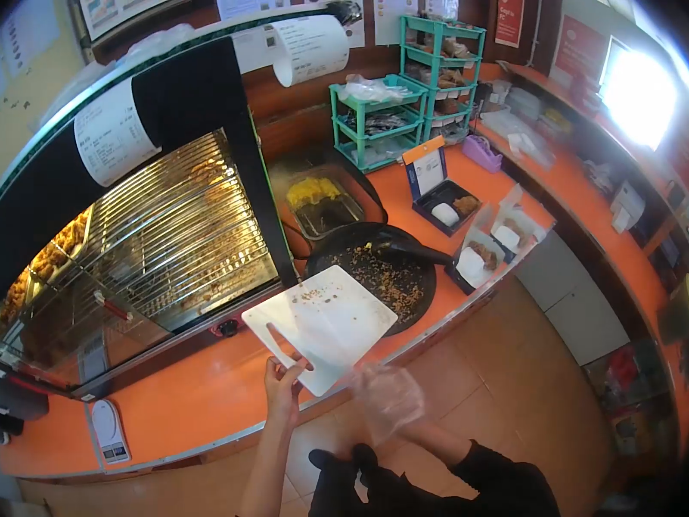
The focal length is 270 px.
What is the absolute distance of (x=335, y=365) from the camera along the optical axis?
45.4cm

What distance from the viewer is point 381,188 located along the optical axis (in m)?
0.919

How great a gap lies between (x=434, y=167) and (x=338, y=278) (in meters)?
0.565

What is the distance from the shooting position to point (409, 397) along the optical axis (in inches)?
13.99

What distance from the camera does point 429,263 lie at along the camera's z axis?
2.265ft

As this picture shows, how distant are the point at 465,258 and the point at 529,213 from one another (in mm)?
450

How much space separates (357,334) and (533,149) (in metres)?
1.214

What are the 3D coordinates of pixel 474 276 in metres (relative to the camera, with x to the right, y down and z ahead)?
(0.381, 0.049, 0.707)

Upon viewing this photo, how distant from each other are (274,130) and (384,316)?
0.727m

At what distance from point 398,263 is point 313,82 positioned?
712 mm

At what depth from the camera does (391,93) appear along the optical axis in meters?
0.713

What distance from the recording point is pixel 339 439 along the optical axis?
122.9 cm

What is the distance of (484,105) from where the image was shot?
1069 millimetres

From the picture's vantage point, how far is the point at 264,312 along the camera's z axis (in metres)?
0.483

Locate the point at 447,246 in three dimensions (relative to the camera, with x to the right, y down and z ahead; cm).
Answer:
(32.4, -3.8, 78.6)

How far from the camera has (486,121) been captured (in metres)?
1.077

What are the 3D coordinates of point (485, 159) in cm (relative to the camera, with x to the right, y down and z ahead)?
(64.6, -45.4, 102.7)
